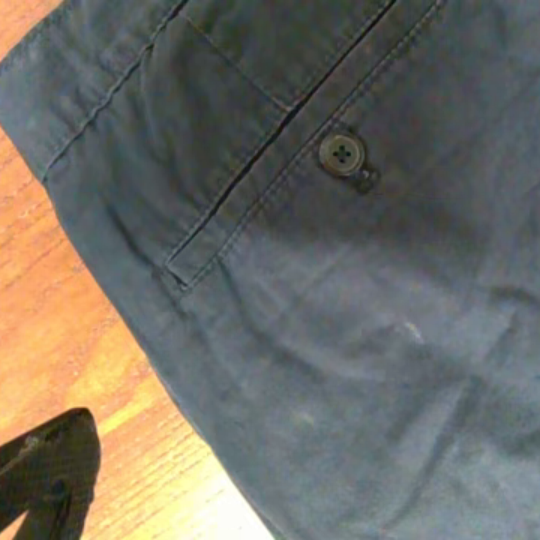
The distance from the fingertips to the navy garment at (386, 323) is 3.0 in.
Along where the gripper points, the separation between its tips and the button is 3.7 in.
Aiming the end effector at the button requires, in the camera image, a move up.
